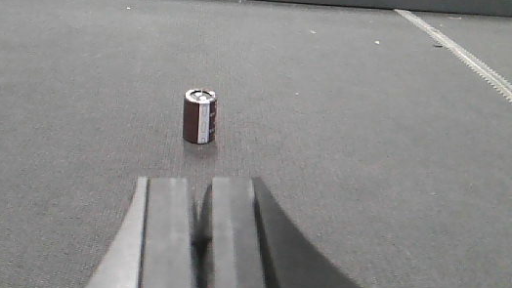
- Please tell me how long the stubby maroon cylindrical capacitor is. In metres, please.
= 0.049
- narrower than 0.064 meters, the stubby maroon cylindrical capacitor?
= Yes
- Guess how far the stubby maroon cylindrical capacitor is from the lens. In metres, please.
= 0.419
